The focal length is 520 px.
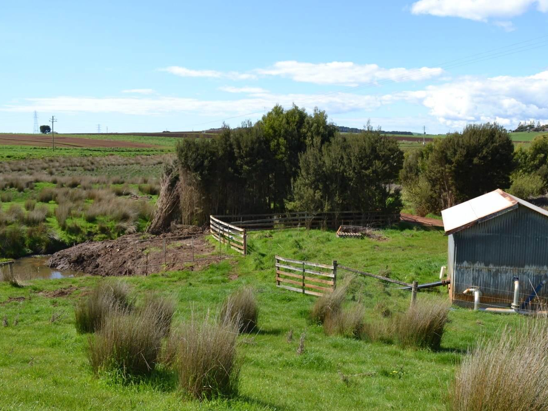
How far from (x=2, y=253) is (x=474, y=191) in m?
28.2

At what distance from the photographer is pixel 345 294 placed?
550 inches

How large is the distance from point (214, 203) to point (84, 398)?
26845 millimetres

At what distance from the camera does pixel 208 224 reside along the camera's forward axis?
107 feet

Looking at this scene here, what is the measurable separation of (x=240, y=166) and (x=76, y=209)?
36.0 feet

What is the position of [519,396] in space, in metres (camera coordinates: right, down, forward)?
(2.04, 1.59, 4.19)

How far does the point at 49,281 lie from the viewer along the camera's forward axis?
19.9 meters

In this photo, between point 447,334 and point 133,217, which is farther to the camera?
point 133,217

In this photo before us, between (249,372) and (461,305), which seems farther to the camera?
(461,305)

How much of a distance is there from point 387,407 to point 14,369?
553cm

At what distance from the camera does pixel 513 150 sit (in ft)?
110

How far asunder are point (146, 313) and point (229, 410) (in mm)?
2675

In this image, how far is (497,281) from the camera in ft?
57.9

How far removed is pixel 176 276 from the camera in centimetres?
2091

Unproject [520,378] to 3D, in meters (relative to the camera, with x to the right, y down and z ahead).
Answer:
(2.08, 1.46, 4.25)

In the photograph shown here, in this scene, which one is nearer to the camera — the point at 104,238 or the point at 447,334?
the point at 447,334

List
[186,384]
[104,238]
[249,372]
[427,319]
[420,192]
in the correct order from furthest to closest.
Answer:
[420,192]
[104,238]
[427,319]
[249,372]
[186,384]

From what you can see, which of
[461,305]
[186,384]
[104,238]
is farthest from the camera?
[104,238]

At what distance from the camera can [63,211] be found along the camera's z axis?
1275 inches

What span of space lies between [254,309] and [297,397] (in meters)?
5.06

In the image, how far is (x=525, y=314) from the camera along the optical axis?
15830mm

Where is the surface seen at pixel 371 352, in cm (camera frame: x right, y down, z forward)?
(196, 297, 1031)

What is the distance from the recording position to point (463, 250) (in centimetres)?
1783
